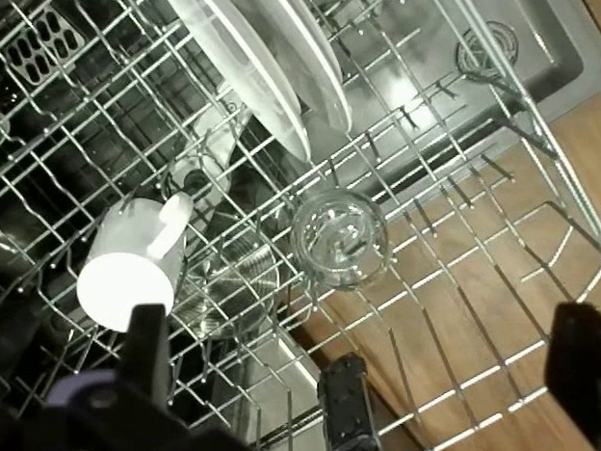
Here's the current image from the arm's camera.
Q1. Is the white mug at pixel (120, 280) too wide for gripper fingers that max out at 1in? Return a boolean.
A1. true

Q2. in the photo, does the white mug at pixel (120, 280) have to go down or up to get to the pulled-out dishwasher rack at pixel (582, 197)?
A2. up

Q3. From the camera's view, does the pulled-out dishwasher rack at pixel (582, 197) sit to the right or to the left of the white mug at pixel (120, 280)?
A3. right

